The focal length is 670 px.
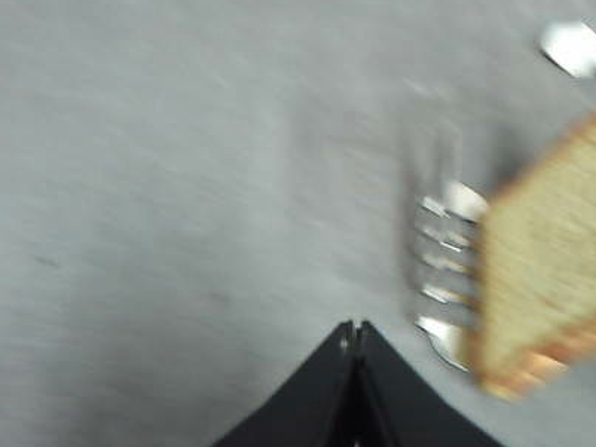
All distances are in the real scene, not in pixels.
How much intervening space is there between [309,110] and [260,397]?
0.584 feet

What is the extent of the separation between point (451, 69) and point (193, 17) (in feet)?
0.57

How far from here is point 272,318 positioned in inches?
12.14

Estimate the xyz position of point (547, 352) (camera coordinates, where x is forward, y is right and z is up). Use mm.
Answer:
(281, 106, -55)

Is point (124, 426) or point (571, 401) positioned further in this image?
point (571, 401)

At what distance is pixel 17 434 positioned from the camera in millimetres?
255

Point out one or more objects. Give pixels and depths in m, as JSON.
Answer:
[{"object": "dark table", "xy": [137, 147], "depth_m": 0.344}]

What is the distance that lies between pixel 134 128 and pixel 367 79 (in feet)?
0.51

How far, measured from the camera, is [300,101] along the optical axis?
0.40m

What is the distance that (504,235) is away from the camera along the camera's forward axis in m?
0.34

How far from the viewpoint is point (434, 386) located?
1.019ft

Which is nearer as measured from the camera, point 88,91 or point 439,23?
point 88,91

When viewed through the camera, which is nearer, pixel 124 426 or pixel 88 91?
pixel 124 426

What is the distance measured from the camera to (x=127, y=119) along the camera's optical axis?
35.3cm

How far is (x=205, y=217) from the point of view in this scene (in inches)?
13.02

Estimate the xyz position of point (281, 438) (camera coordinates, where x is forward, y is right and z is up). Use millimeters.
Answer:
(88, -2, -28)

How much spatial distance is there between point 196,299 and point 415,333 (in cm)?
10.5

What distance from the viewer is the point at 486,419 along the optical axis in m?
0.31
